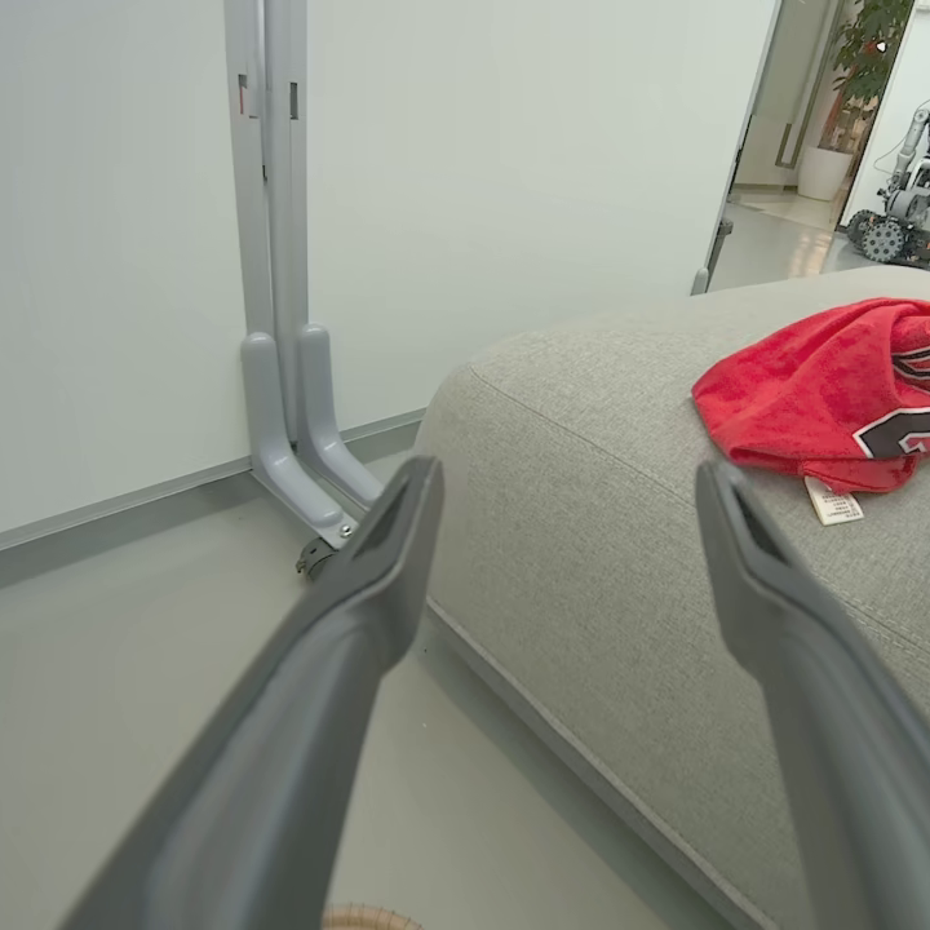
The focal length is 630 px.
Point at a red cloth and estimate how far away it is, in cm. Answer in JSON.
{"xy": [828, 404], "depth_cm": 36.5}
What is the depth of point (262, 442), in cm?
76.4
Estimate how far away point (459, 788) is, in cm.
53.8
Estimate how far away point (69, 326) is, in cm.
57.2
